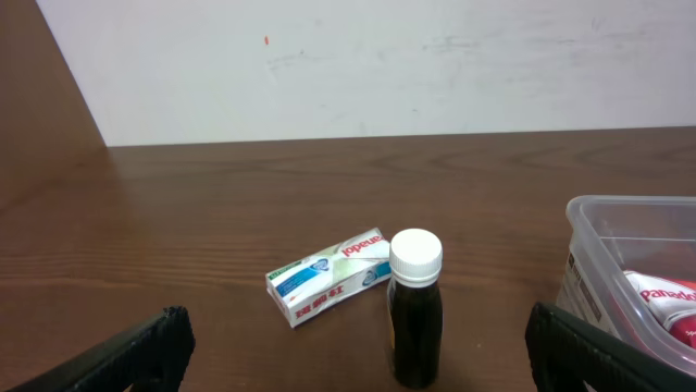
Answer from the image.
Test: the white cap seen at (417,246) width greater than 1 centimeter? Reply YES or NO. YES
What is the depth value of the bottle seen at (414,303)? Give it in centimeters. 20.0 centimeters
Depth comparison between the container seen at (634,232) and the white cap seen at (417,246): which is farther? the container
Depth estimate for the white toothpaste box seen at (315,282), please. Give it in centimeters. 28.8 centimeters
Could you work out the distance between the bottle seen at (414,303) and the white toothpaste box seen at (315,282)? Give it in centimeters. 11.0 centimeters
